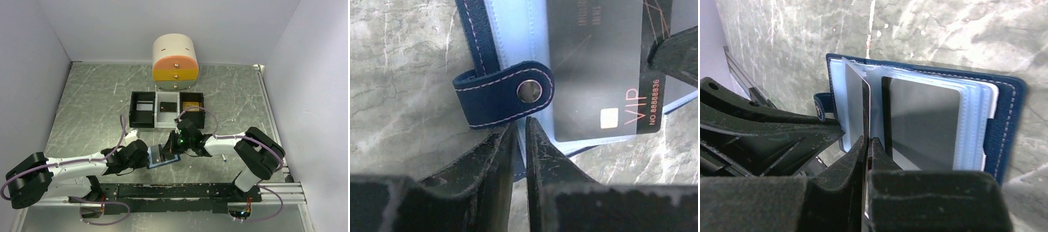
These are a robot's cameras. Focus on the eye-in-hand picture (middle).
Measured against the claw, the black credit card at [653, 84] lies right.
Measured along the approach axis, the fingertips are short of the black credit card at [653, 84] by 1.8 cm.
